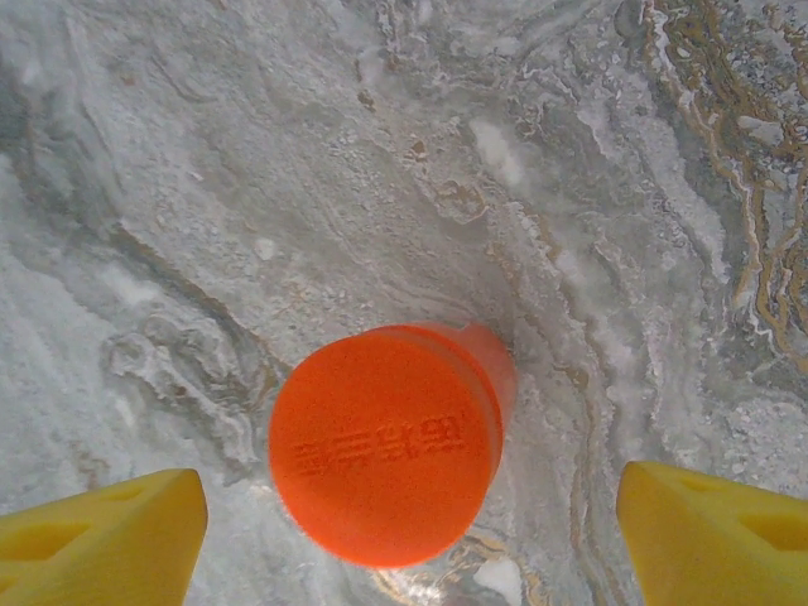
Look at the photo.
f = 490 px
### Give me the width of the cap, please. Roughly is fine.
Somewhere near 0.05 meters.

